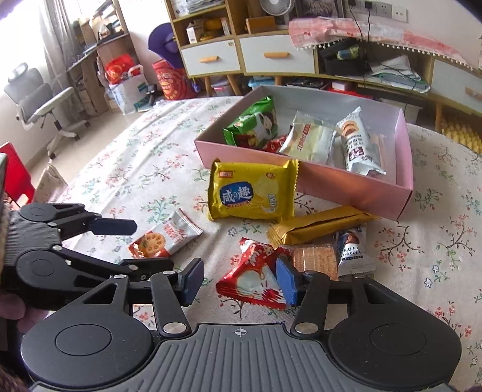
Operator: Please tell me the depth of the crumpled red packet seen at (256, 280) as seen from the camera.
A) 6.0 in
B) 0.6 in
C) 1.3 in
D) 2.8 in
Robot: A
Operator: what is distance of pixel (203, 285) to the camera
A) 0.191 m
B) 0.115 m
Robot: A
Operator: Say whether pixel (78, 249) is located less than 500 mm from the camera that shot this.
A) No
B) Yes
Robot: B
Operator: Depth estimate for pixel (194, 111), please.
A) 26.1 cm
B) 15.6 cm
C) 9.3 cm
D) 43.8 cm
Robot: D
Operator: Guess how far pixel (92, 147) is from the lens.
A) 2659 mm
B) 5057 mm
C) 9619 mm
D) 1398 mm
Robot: D
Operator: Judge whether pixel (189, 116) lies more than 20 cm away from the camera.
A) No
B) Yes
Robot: B
